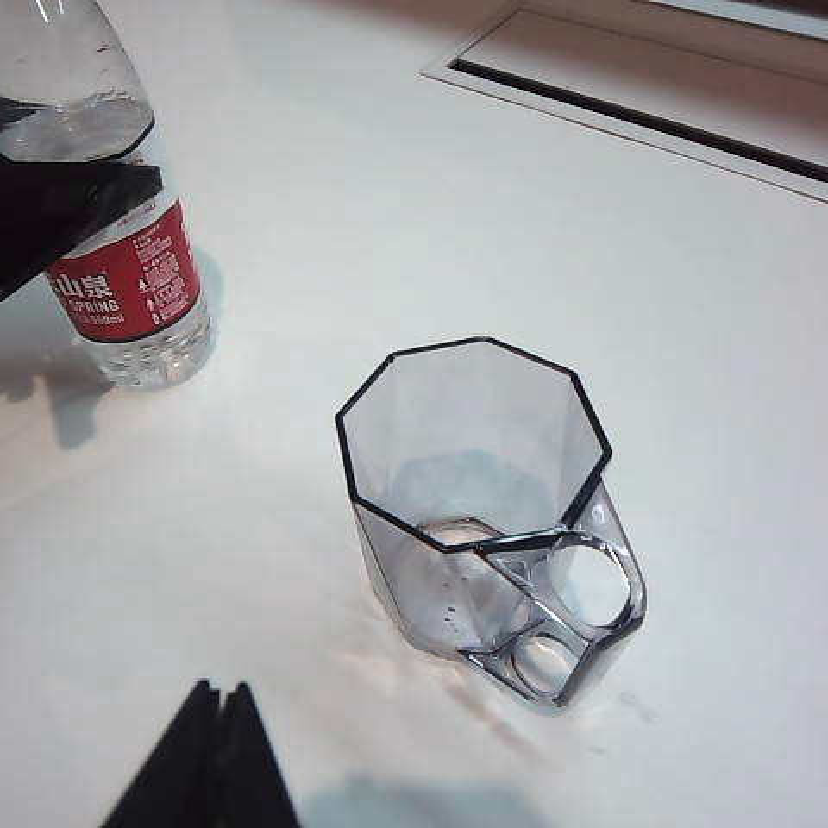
gripper aim correction toward the bottle at [50, 90] (cm; use signs: + is left and down):
[+8, -3]
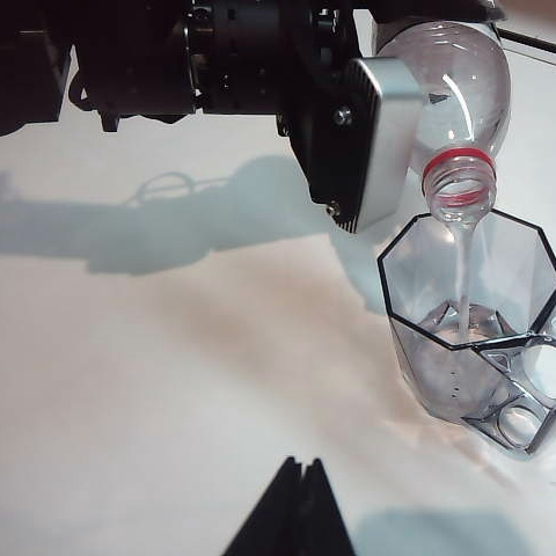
gripper aim correction toward the bottle at [458, 64] (cm; use signs: + is left and down):
[-5, -4]
